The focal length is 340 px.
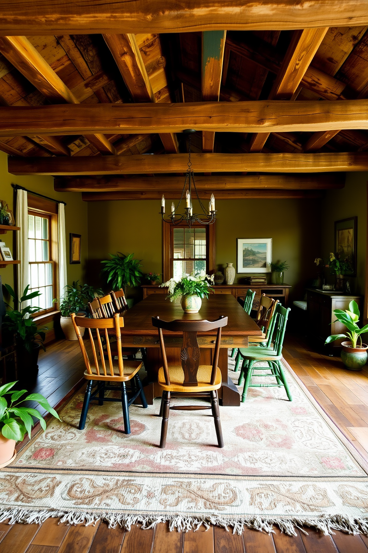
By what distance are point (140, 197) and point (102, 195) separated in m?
0.79

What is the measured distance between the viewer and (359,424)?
284 centimetres

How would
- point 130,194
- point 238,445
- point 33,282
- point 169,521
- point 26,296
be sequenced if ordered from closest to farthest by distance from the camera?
1. point 169,521
2. point 238,445
3. point 26,296
4. point 33,282
5. point 130,194

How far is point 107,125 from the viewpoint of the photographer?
123 inches

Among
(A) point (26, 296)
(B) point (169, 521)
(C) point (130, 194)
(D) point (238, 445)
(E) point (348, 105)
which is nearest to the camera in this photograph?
(B) point (169, 521)

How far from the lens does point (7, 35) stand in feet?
6.43

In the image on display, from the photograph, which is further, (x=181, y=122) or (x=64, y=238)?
(x=64, y=238)

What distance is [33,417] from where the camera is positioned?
2.96 metres

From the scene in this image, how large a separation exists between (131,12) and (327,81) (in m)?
2.34

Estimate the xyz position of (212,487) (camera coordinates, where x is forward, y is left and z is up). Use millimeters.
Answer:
(2059, -173, -1263)

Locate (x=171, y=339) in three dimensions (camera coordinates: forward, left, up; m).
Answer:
(2.99, 0.11, -0.55)

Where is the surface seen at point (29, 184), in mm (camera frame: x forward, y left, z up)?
(5012, 2257, 1347)

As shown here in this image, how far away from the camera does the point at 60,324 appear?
5930 mm

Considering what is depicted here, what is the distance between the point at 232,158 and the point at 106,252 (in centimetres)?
377

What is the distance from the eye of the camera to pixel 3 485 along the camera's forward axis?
2107 mm

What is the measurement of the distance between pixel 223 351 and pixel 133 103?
8.10 ft

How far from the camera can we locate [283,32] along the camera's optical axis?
10.4 ft

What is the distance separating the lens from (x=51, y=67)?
3.40 metres

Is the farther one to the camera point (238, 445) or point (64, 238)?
point (64, 238)

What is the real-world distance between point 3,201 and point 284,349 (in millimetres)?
4446

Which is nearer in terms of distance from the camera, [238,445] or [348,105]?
[238,445]

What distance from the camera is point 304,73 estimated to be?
274cm

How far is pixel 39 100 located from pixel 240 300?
167 inches
